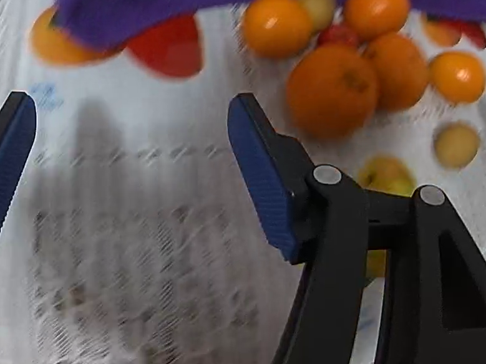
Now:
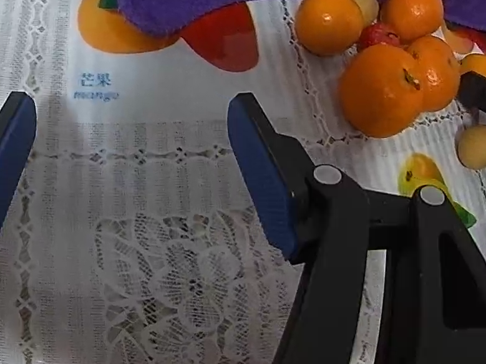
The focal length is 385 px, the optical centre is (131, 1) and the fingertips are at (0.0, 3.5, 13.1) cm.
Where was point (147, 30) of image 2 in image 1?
[90, 45]
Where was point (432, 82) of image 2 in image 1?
[391, 81]
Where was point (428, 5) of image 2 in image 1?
[389, 1]
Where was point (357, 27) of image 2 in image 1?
[304, 30]
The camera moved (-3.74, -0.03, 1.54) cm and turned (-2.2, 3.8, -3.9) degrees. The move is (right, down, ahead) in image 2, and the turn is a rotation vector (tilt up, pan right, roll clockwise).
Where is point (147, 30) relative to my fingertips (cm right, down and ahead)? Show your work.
Same point in image 1: (90, 45)
Lens distortion: small
With the camera's turn undone = (90, 45) rotated by (2.2, -3.8, 3.9) degrees = (62, 27)
Parallax in x = 62 - 147 = -85 px
Pixels from centre = 62 - 131 = -69 px
Depth = (focal length · move right - pixels from centre · move ahead) / parallax = (385 · (-3.74) - (-69) · 1.54) / (-85) = (-1439.9 - (-106.26)) / (-85) = -1333.64 / (-85) = 15.7 cm
Right of the camera = (x - centre x) · depth / focal length = (147 - 131) · 15.7 / 385 = 0.7 cm
Down from the camera = (y - centre y) · depth / focal length = (30 - 1) · 15.7 / 385 = 1.2 cm
Offset = (right, down, depth) - fingertips = (0.7, 1.2, 15.7) - (0.0, 3.5, 13.1) = (0.7, -2.3, 2.6) cm
Would the fingertips close on that exact spot? no
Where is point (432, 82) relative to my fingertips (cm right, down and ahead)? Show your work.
Same point in image 1: (391, 81)
Lens distortion: too large to triangulate
Depth ≈ 14.6 cm
Right of the camera ≈ 15.1 cm
Down from the camera ≈ 4.1 cm
Offset = (right, down, depth) - fingertips = (15.1, 4.1, 14.6) - (0.0, 3.5, 13.1) = (15.1, 0.6, 1.5) cm
Would the fingertips close on that exact spot? no
